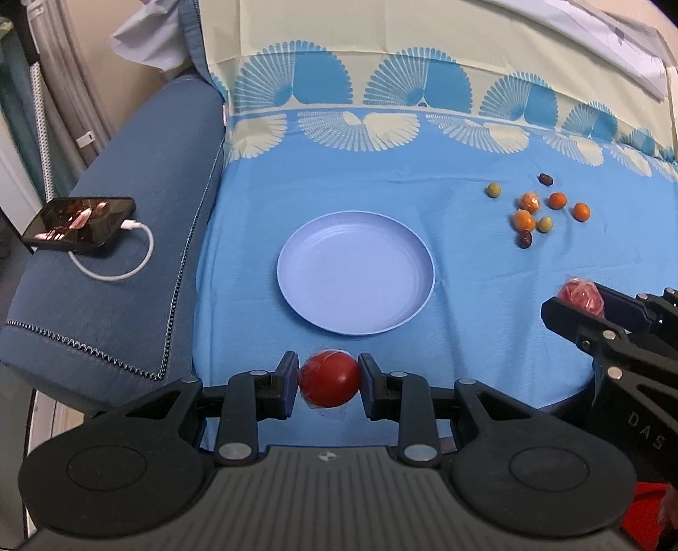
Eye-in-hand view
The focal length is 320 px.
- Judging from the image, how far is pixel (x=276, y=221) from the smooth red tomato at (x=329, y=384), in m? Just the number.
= 0.388
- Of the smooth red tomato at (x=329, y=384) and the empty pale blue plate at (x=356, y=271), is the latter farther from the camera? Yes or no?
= yes
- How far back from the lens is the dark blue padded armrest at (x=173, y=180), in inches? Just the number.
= 15.0
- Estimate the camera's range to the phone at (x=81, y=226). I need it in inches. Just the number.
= 9.9
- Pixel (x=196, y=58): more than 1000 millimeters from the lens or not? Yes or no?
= no
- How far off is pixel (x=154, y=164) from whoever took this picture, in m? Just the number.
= 0.366
